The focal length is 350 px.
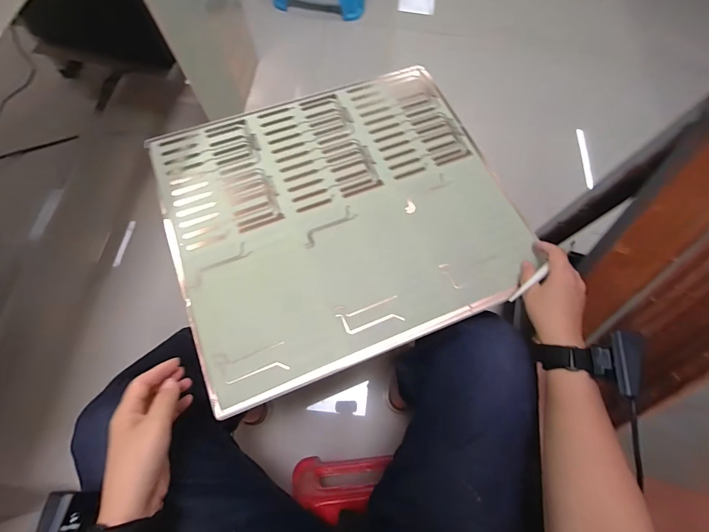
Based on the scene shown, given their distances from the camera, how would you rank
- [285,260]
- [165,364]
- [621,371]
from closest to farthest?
1. [621,371]
2. [165,364]
3. [285,260]

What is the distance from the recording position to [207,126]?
562 millimetres

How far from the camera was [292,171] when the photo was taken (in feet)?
1.75

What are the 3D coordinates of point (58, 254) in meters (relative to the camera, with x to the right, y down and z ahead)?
(-0.761, -0.030, 0.894)

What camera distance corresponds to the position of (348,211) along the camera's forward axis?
512mm

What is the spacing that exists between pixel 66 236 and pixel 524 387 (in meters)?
1.10

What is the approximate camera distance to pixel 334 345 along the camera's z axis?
0.44 meters

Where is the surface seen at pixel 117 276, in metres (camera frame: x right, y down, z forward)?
(-0.637, 0.029, 0.932)

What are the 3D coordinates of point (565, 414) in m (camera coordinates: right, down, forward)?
(0.228, 0.160, 0.374)

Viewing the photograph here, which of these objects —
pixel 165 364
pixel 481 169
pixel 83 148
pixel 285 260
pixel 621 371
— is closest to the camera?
pixel 621 371

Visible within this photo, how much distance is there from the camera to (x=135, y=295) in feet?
3.00

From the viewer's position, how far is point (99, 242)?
0.95 m

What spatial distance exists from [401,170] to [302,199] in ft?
0.53

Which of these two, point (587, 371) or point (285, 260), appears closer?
point (587, 371)

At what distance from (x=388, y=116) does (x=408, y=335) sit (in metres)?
0.36

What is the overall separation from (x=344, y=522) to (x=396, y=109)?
0.60 meters

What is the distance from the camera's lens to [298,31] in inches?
50.82

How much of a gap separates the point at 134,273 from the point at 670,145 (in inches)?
44.62

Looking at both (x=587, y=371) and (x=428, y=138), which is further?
(x=428, y=138)

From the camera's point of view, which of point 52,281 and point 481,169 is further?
point 52,281

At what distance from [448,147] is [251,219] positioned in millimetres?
329

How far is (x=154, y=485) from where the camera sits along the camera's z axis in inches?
12.45

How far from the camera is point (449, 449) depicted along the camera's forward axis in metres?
0.42
